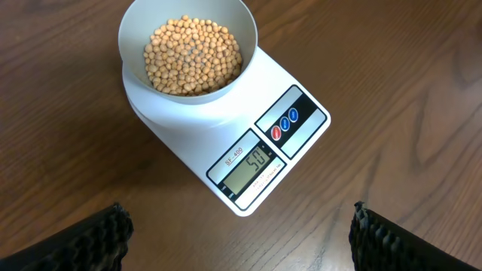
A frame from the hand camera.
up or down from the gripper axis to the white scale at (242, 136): down
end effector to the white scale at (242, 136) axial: 16.0 centimetres
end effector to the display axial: 14.8 centimetres
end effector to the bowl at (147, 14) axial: 18.4 centimetres
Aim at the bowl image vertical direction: up
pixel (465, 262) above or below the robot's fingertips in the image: below
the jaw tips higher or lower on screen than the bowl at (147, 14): lower
